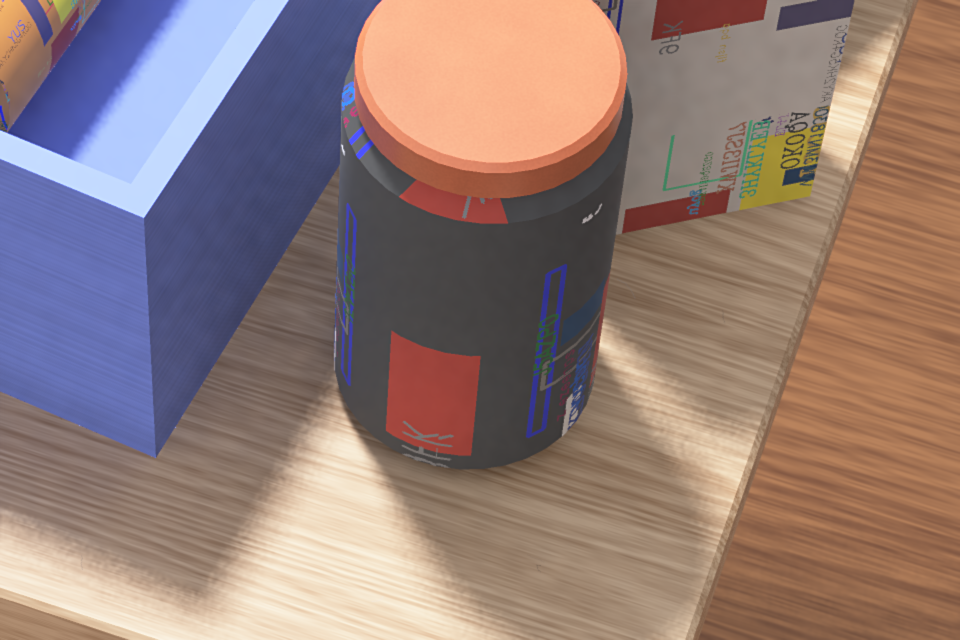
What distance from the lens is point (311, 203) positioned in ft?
3.370

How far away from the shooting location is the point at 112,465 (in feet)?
3.186

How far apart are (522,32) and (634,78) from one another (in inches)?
3.54

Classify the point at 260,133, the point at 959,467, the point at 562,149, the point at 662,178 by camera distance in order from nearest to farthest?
the point at 562,149, the point at 260,133, the point at 662,178, the point at 959,467

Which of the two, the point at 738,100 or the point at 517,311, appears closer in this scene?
the point at 517,311

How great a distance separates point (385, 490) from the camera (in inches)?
38.24

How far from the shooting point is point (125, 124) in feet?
3.418

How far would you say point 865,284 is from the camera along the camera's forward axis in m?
2.194

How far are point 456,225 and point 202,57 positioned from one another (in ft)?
0.703

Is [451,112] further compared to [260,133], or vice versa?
[260,133]

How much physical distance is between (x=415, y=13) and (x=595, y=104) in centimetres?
5.7

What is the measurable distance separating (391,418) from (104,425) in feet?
0.286

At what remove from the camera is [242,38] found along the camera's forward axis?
2.996 ft

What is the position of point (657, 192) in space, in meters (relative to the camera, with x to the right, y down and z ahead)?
(0.056, -0.040, 1.017)

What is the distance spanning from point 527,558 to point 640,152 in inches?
5.20

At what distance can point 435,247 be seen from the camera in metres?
0.882

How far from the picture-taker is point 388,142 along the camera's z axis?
86.6cm

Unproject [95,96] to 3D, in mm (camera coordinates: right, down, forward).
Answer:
(-124, -72, 1048)

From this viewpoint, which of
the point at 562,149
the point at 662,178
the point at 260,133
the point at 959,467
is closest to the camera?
the point at 562,149

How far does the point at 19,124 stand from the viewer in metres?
1.039

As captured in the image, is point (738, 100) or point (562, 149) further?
point (738, 100)

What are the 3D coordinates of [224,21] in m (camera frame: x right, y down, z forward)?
(-0.084, -0.098, 1.069)

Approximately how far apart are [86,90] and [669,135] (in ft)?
0.636
